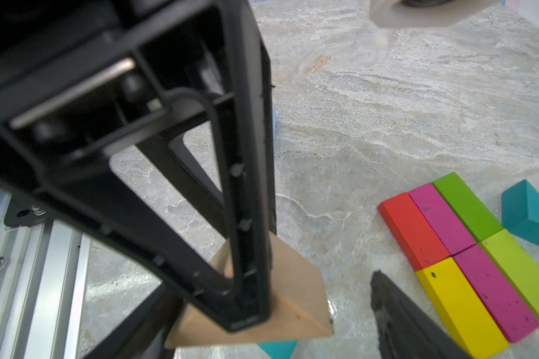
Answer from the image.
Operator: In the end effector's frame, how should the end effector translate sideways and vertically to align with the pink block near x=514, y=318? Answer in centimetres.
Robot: Right 17.9 centimetres, down 9.7 centimetres
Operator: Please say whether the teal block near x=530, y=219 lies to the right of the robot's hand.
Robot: Yep
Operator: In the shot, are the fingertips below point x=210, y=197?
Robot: Yep
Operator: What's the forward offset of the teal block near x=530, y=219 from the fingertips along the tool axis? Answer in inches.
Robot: 3.8 inches
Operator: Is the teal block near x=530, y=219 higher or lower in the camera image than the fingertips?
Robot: Higher
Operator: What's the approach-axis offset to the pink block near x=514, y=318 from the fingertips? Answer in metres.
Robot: 0.045 metres
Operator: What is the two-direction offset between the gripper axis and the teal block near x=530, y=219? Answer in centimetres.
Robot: Right 21.7 centimetres, down 5.1 centimetres
